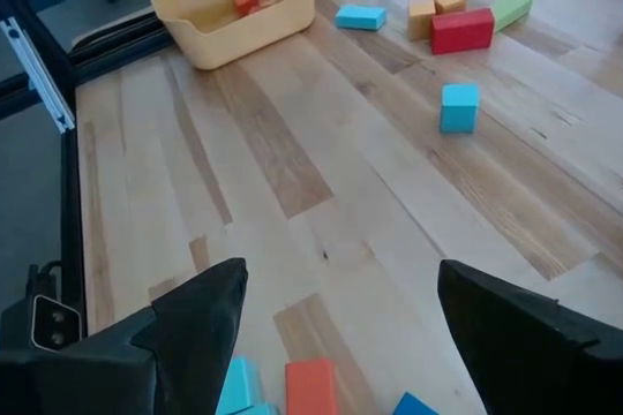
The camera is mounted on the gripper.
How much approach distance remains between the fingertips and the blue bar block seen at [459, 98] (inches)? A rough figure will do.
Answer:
10 in
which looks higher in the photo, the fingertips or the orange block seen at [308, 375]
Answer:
The fingertips
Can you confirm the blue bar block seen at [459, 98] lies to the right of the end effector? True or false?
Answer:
True
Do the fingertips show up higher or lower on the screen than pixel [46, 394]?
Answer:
Higher
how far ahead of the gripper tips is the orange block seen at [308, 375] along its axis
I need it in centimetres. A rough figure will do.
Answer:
8 cm
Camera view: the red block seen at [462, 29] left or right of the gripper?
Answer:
Right
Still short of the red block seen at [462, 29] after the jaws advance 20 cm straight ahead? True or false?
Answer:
True
